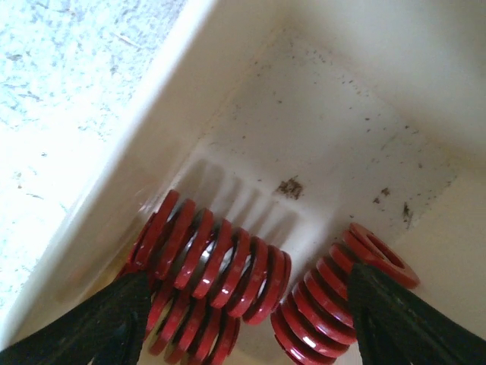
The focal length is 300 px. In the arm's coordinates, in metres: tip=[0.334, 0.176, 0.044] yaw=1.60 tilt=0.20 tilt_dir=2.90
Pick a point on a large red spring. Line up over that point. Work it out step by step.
Large red spring: at (212, 261)
Where the gripper would land: (242, 262)
Error right in the image ≈ -0.010 m
Error up in the image ≈ 0.002 m
Image right, in the arm's axes = (cos(yaw), sin(yaw)) = (cos(1.60), sin(1.60)) = (-0.029, 1.000)
Image up, in the arm's axes = (-sin(yaw), cos(yaw)) = (-1.000, -0.029)
Move = error right * image right + error up * image up = -0.010 * (-0.029, 1.000) + 0.002 * (-1.000, -0.029) = (-0.002, -0.010) m
Target = tip + move = (0.334, 0.176) + (-0.002, -0.010) = (0.332, 0.166) m
Distance to move = sqrt((-0.002)^2 + (-0.010)^2) = 0.010 m
Already lined up (within 0.02 m)? 0.010 < 0.02, so yes
